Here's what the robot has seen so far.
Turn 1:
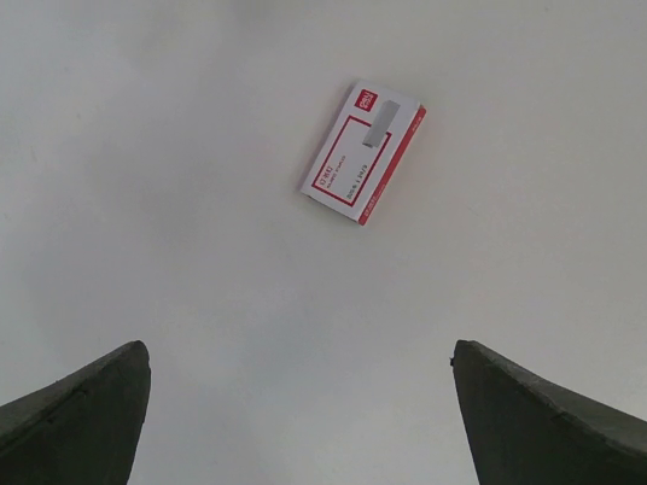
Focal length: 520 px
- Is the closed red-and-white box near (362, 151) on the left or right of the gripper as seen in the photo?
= right
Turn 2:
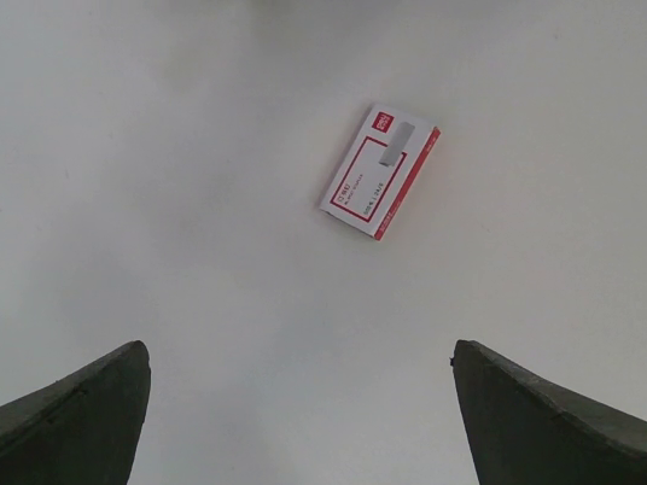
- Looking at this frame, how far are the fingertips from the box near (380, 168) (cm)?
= 17.4
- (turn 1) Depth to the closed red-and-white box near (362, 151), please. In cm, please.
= 28.0
